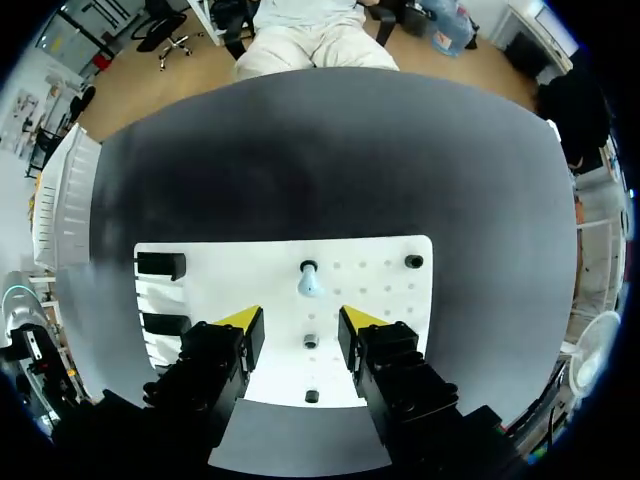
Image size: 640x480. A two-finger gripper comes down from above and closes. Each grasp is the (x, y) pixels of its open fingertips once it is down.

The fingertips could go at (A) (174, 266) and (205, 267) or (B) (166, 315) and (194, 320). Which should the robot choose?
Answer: A

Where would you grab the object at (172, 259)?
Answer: [[169, 271], [213, 277]]

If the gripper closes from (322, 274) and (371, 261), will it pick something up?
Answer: No

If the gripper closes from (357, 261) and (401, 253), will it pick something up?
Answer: No

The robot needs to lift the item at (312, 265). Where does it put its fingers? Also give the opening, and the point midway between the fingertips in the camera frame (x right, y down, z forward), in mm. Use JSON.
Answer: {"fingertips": [[286, 278], [333, 270]], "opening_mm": 34, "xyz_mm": [1, 30, 151]}

